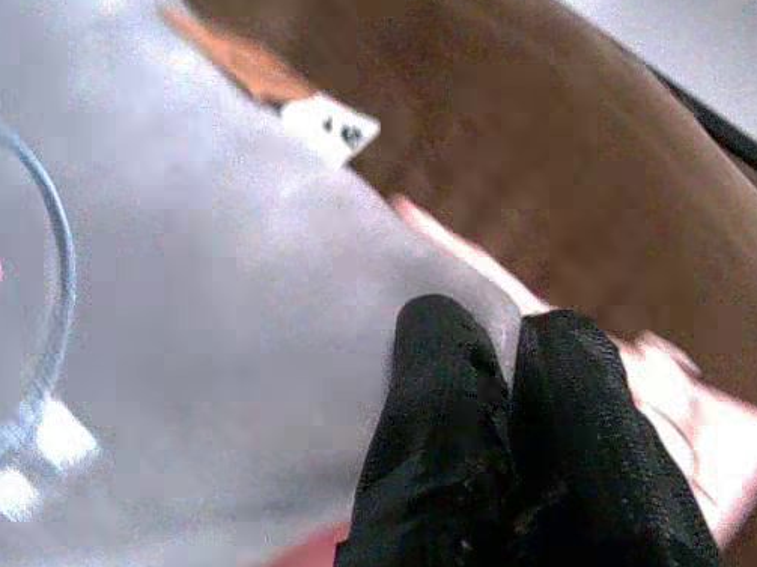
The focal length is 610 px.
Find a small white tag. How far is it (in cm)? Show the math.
Position in the image: (337, 131)
Edges: (302, 100), (361, 149)
Size in pixels = √((361 − 302)² + (149 − 100)²) = 77 px
Physical size ≈ 5.0 cm
Depth = focal length × physical size / size in pixels = 610 × 5.0 / 77 = 39.6 cm
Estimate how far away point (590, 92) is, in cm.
44.3
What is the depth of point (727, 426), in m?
0.374
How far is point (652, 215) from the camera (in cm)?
43.2
